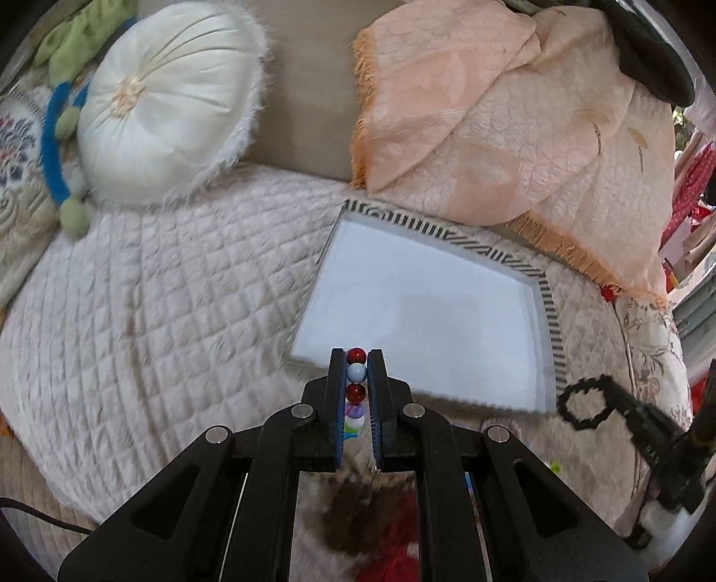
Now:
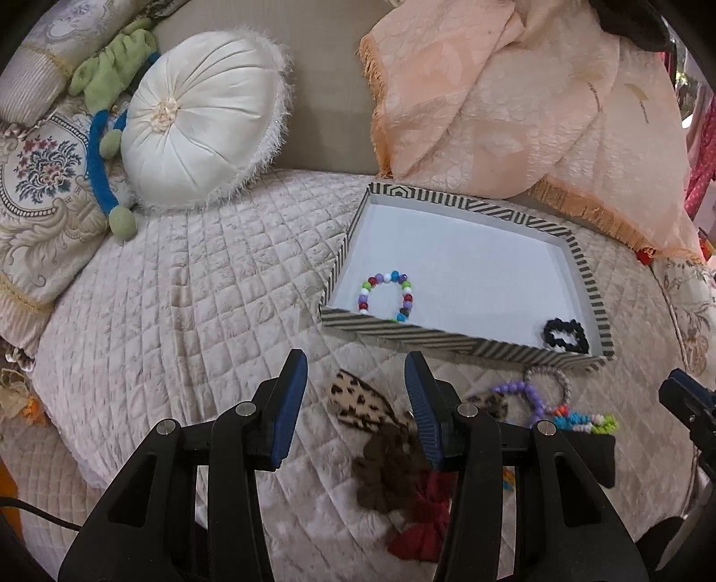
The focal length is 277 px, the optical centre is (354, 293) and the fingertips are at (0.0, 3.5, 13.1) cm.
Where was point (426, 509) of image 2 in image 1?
[388, 553]
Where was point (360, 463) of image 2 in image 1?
[330, 518]
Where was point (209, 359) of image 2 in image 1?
[170, 401]
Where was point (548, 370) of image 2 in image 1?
[503, 421]
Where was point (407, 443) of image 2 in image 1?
[371, 498]
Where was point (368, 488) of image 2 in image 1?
[335, 534]
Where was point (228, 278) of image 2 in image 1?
[185, 304]
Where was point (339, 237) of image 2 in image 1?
[305, 262]
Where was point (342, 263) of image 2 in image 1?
[309, 298]
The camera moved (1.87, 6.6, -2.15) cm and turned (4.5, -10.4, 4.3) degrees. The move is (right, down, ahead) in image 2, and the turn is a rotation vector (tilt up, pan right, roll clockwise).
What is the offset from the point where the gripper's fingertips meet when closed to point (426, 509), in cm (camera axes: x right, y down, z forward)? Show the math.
In image 1: (388, 553)
Lens distortion: too large to triangulate
Depth ≈ 14.7 cm
Right of the camera ≈ 5.1 cm
Down from the camera ≈ 15.3 cm
Offset = (right, down, depth) - fingertips = (5.1, 15.3, 14.7) - (0.0, 3.5, 13.1) = (5.1, 11.8, 1.6) cm
Between the fingers? no
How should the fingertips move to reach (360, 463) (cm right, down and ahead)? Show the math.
In image 1: (330, 518)
Lens distortion: too large to triangulate
Depth ≈ 16.4 cm
Right of the camera ≈ 0.4 cm
Down from the camera ≈ 11.6 cm
Offset = (right, down, depth) - fingertips = (0.4, 11.6, 16.4) - (0.0, 3.5, 13.1) = (0.4, 8.1, 3.3) cm
Between the fingers? no
